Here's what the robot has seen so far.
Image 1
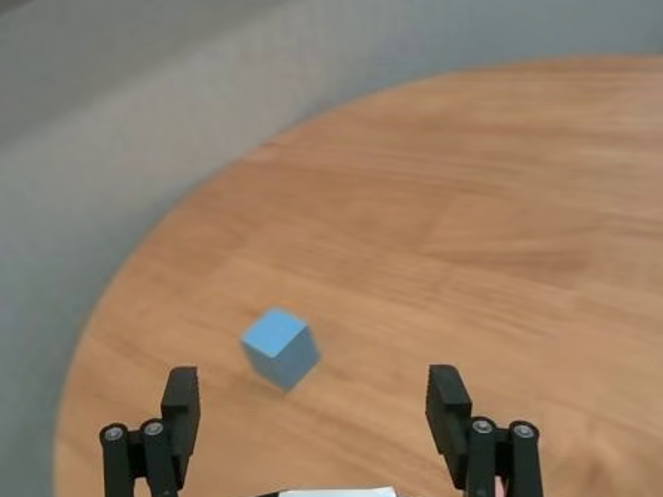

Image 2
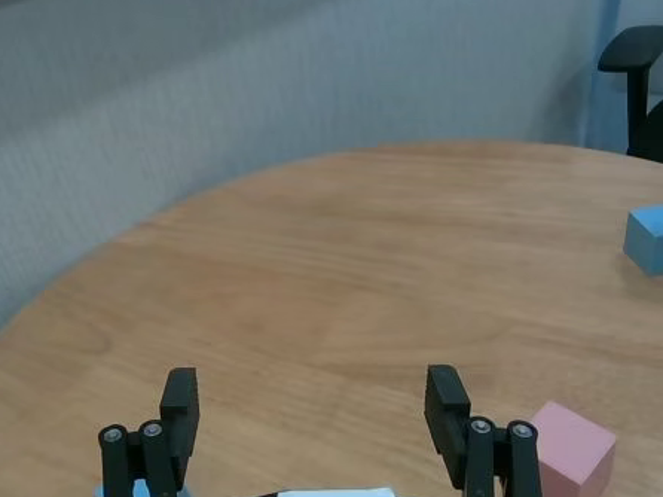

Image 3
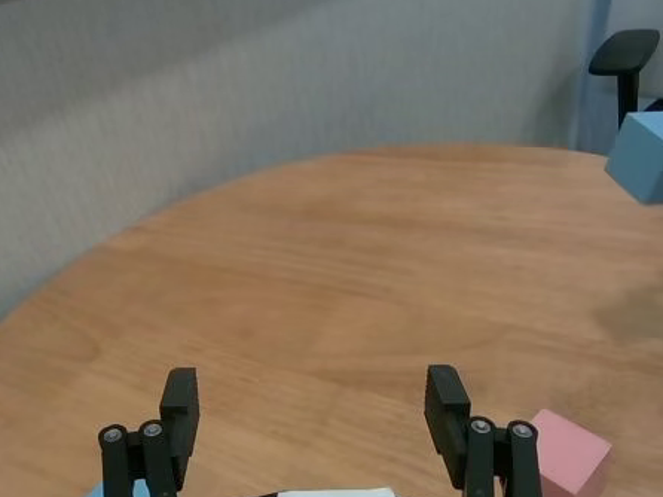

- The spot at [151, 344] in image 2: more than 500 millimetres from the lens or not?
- no
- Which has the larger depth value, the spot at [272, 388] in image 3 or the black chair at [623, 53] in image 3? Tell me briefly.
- That's the black chair at [623, 53] in image 3.
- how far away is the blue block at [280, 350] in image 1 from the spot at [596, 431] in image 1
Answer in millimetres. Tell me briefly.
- Close to 158 millimetres.
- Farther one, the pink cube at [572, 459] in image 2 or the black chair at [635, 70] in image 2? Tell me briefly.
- The farther one is the black chair.
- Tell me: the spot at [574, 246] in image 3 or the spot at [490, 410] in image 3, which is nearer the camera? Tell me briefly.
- That's the spot at [490, 410] in image 3.
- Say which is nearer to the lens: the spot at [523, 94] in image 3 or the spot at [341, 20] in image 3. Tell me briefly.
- The spot at [341, 20] in image 3 is the nearer one.
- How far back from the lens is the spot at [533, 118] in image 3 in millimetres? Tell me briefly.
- Roughly 1183 millimetres from the viewpoint.
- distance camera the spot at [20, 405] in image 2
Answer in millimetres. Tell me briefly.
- It's about 359 millimetres away.
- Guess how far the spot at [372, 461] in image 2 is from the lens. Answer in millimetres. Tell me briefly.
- The camera is 296 millimetres from the spot at [372, 461] in image 2.
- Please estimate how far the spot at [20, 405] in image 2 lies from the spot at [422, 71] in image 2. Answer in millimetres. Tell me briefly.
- Roughly 663 millimetres.
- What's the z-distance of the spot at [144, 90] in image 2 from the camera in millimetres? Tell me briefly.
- It's about 498 millimetres away.
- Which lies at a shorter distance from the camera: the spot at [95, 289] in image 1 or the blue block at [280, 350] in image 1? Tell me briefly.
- That's the blue block at [280, 350] in image 1.
